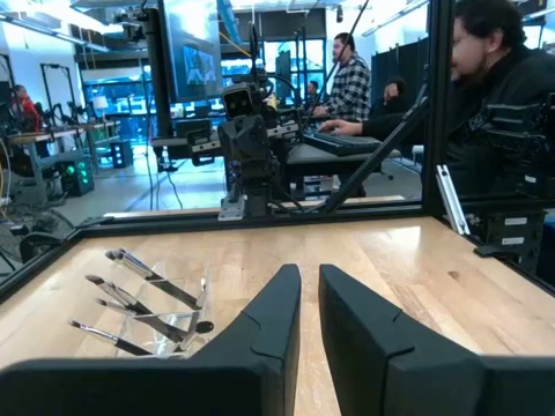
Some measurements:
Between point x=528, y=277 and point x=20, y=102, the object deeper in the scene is point x=20, y=102.
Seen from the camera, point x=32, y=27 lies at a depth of 4.5 m.
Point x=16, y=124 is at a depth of 4.3 m.
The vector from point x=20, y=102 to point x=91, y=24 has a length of 1.3 m.
